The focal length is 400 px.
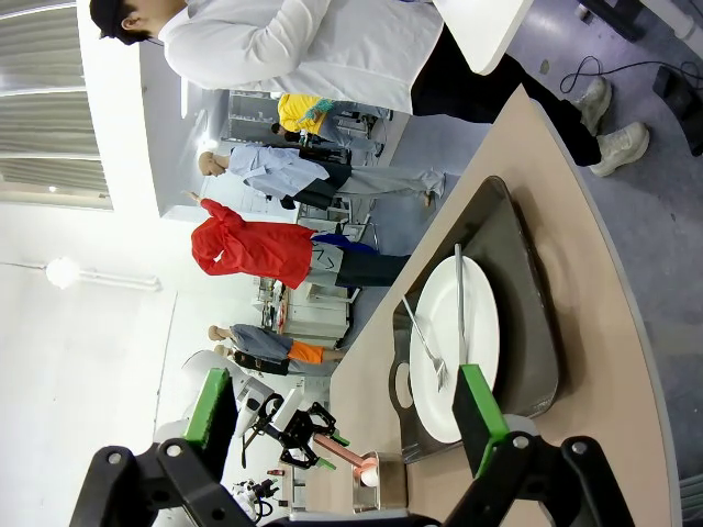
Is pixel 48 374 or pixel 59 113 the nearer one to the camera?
pixel 59 113

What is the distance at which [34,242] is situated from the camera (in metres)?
4.432

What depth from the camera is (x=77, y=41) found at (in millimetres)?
2611

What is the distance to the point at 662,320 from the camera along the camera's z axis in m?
0.913

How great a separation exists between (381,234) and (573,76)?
254.5cm

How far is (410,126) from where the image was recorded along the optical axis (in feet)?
11.035

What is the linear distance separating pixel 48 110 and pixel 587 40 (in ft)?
15.743

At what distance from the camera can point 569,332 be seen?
0.337m

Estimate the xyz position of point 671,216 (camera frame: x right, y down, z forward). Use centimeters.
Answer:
(96.4, -16.4, 91.4)

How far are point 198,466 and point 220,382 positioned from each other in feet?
0.128

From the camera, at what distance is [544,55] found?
154.8 centimetres

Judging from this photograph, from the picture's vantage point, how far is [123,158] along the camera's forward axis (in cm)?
357.8

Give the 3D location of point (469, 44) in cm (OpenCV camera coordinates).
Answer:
(21.0, -40.7, 61.1)

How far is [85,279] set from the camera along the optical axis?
4.862 meters

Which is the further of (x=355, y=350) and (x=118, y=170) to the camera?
(x=118, y=170)

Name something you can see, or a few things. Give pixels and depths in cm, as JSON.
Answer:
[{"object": "plate", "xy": [455, 328], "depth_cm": 53.6}]

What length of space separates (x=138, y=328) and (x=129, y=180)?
215.3 centimetres

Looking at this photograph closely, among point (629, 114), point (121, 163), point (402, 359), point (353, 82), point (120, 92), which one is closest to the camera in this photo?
point (402, 359)
